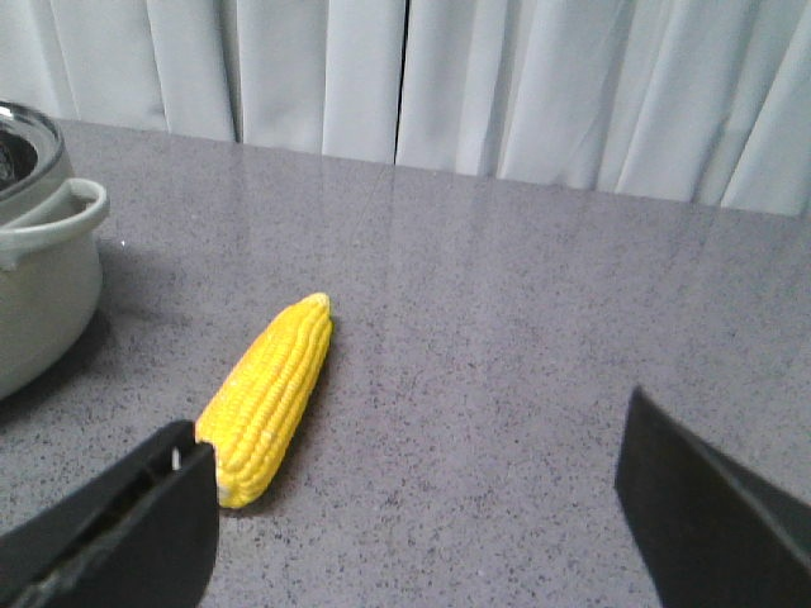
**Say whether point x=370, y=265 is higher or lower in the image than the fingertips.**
higher

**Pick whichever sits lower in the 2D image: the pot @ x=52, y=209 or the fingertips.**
the fingertips

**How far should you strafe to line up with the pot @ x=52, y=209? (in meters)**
left: 0.200 meters

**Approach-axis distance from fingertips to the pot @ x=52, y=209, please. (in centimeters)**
24.6 centimeters

